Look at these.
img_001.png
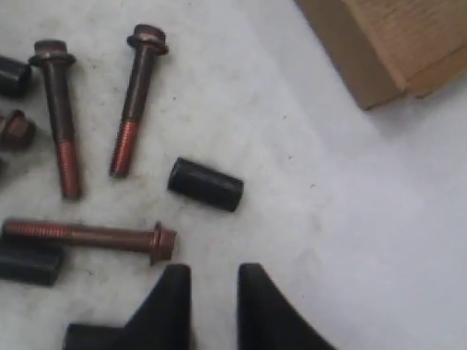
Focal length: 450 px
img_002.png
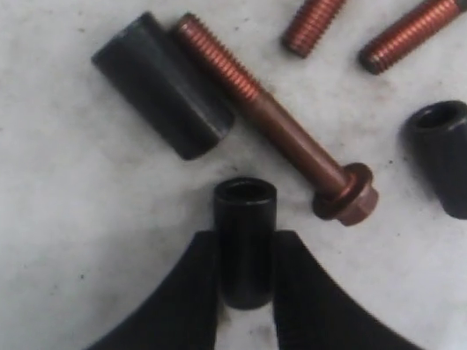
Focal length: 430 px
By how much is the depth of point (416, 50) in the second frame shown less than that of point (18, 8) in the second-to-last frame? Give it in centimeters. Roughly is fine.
9 cm
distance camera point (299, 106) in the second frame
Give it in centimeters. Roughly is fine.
12 cm
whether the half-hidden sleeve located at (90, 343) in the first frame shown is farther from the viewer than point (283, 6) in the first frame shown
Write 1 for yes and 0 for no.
0
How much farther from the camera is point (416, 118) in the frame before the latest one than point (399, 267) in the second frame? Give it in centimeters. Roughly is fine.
10 cm
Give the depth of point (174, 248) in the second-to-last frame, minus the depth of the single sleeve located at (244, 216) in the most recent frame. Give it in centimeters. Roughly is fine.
10 cm
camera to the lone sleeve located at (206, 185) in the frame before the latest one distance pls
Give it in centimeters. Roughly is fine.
21 cm
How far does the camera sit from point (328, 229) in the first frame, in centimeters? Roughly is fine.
23 cm
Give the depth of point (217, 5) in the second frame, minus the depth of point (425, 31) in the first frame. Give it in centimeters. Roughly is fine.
-14 cm
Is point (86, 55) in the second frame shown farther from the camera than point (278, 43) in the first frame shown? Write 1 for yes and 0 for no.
0
